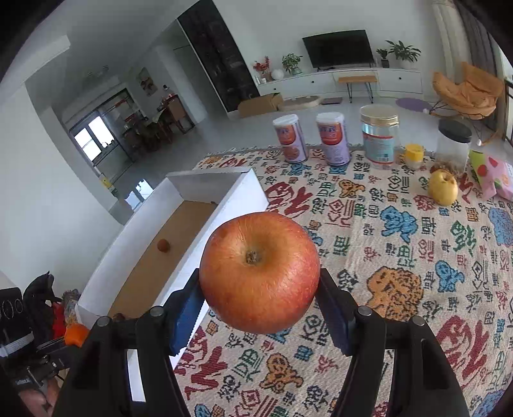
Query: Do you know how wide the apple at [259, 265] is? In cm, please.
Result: 6.2 centimeters
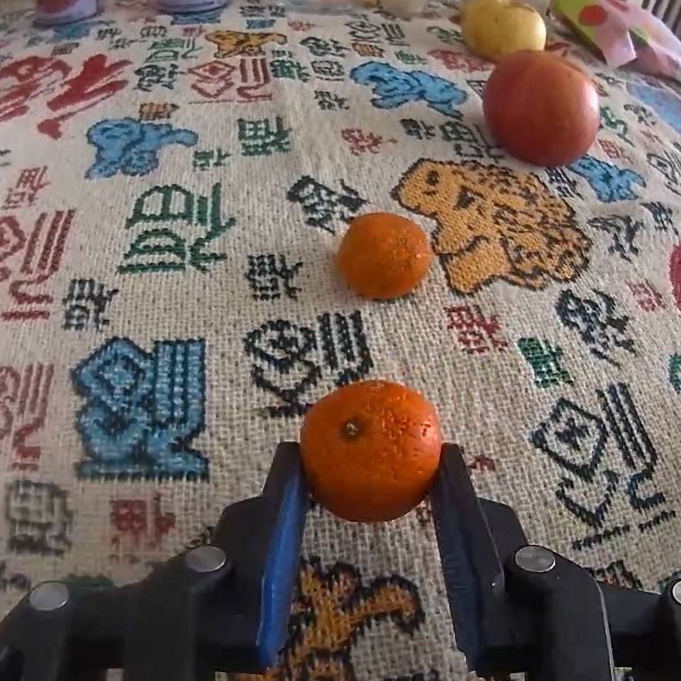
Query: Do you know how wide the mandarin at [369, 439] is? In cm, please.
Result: 3.0 centimeters
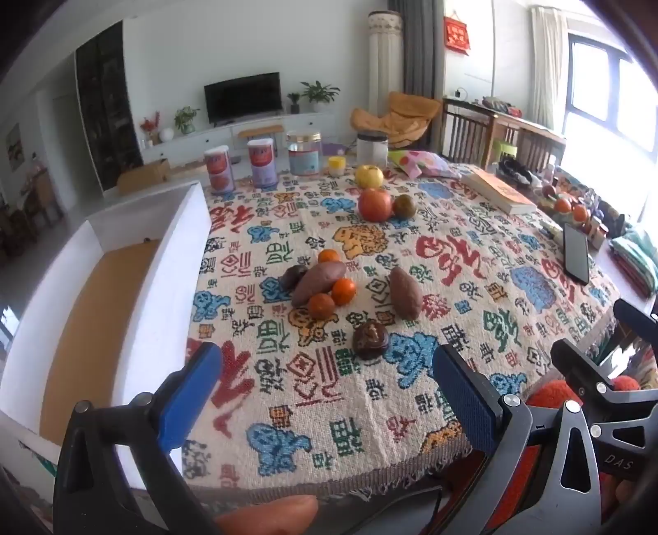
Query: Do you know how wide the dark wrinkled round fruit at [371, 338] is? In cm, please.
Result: 4.2 centimeters
